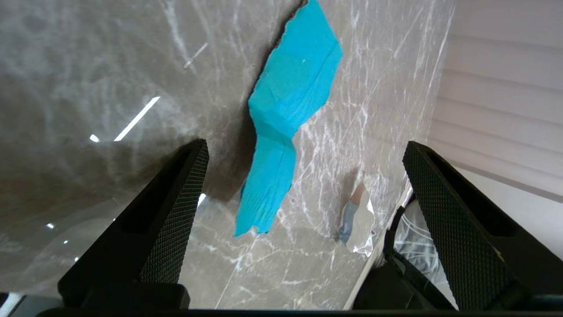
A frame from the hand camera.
Prompt: Estimate depth: the spot at [308, 163]. Answer in millimetres.
Response: 202 millimetres

Prompt: For the spot at [257, 277] and the spot at [384, 237], whose distance to the camera is larger?
Response: the spot at [384, 237]

Prompt: Find out if the spot at [557, 164] is farther than 300 millimetres from the camera
Response: yep

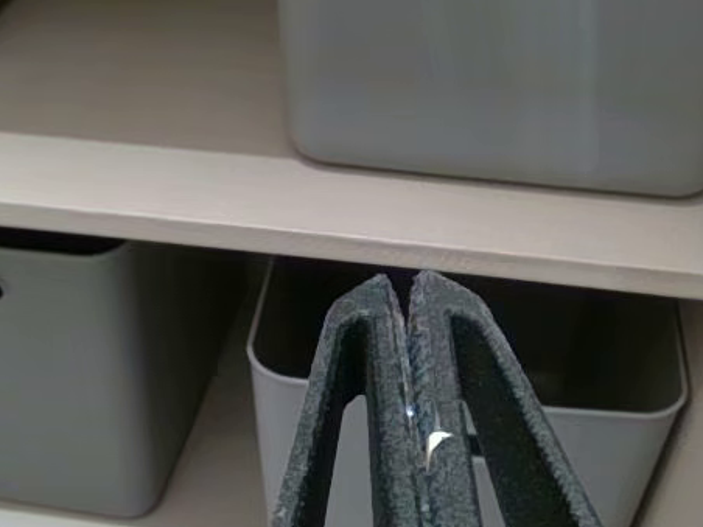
Prompt: Estimate depth: the spot at [162, 283]. Answer in millimetres.
Response: 755 millimetres

Prompt: For the spot at [364, 83] and the spot at [636, 311], whose distance to the camera is larger?
Response: the spot at [636, 311]

Prompt: Find out if the spot at [67, 440] is farther than 530 millimetres from the camera
Response: yep

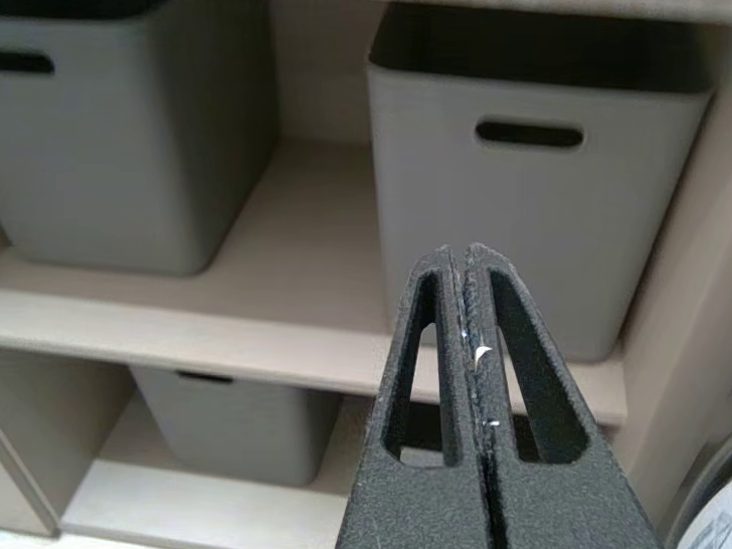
Prompt: Estimate depth: the spot at [255, 345]. Answer in millimetres.
Response: 685 millimetres

Prompt: For the spot at [633, 199] and the spot at [88, 343], whose distance to the camera is larger?
Response: the spot at [88, 343]

Prompt: Find out if the spot at [186, 507] is farther than 2000 millimetres from the camera
Response: nope

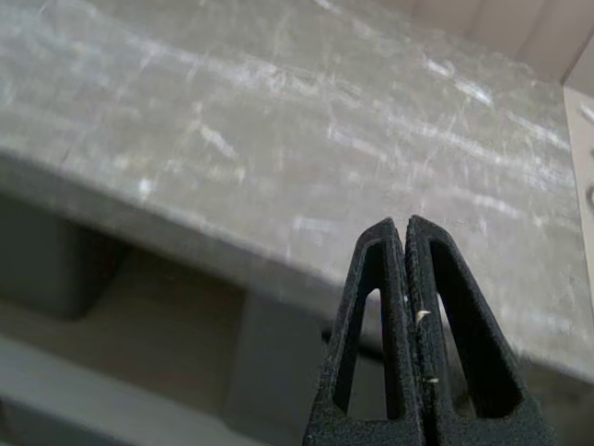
Prompt: Estimate depth: the spot at [276, 274]. Answer in millimetres.
Response: 403 millimetres

Prompt: For the spot at [275, 263] and the spot at [124, 289], whose distance to the camera is larger?
Response: the spot at [124, 289]

Prompt: Find out if the spot at [255, 239] is farther than 200 millimetres from the camera
Response: yep

